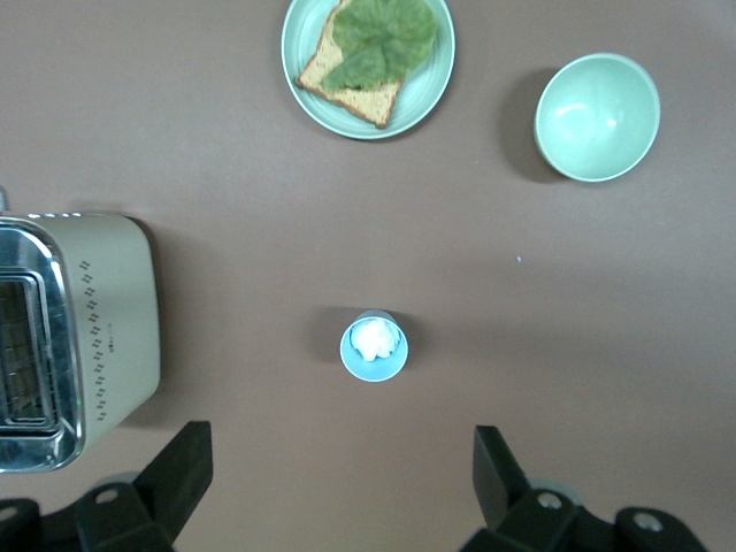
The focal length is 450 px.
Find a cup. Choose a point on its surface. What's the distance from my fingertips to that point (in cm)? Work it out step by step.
Where the fingertips would meet: at (343, 449), depth ≈ 16.4 cm
Cup: at (376, 370), depth ≈ 53.4 cm
Ahead = object depth − fingertip depth = 53.4 − 16.4 = 37.0 cm
Right of the fingertips ≈ 1.6 cm
Down from the fingertips ≈ 4.5 cm
Distance = √(ahead² + right² + down²) = √(37.0² + 1.6² + 4.5²) = 37.3 cm
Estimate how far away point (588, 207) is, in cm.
55.6
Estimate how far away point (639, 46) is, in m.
0.52
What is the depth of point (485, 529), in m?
0.09
